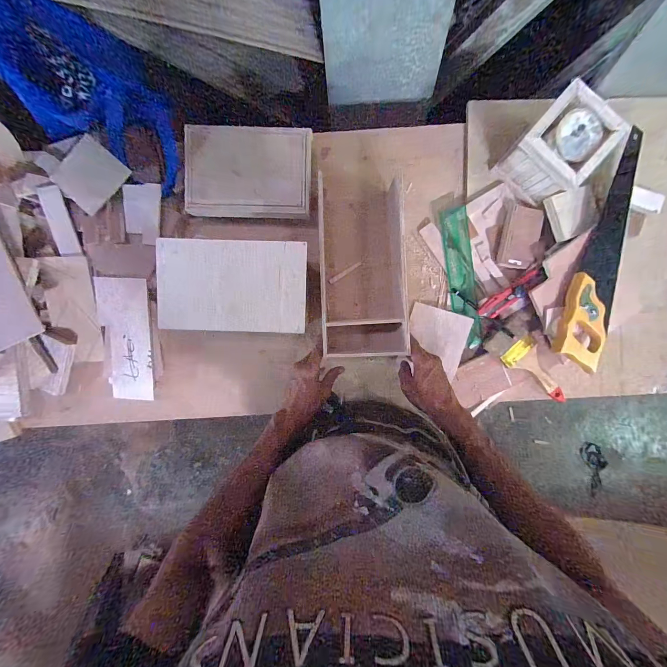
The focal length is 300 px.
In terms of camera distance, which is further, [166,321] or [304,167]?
[304,167]

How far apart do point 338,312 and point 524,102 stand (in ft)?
1.57

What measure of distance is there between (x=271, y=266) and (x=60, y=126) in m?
0.43

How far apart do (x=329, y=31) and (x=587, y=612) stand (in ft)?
2.67

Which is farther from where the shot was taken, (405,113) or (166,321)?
(405,113)

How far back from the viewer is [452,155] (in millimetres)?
560

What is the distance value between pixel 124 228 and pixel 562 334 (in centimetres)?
79.5

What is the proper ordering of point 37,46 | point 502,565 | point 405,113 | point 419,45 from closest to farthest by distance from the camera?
point 502,565 < point 37,46 < point 419,45 < point 405,113

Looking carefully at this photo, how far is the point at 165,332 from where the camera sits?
0.57 meters

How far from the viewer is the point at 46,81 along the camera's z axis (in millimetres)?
455

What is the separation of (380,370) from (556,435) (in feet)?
4.47

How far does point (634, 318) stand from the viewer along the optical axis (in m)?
0.57

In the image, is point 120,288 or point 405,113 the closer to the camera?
point 120,288

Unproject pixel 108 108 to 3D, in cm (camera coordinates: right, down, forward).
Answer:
(-38.4, -38.4, 50.8)

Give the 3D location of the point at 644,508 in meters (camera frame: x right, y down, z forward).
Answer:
(1.541, 0.865, 1.474)

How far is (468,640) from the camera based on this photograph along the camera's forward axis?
16.5 cm

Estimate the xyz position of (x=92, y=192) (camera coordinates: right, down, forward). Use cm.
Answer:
(-42.9, -25.1, 53.1)

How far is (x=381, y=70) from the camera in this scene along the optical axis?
1.962ft

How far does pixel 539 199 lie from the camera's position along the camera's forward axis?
522 mm

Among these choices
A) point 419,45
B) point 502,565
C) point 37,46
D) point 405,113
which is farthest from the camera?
point 405,113

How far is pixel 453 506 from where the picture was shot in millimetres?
249

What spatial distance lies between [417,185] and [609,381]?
53.8 centimetres

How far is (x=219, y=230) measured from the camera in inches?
21.36
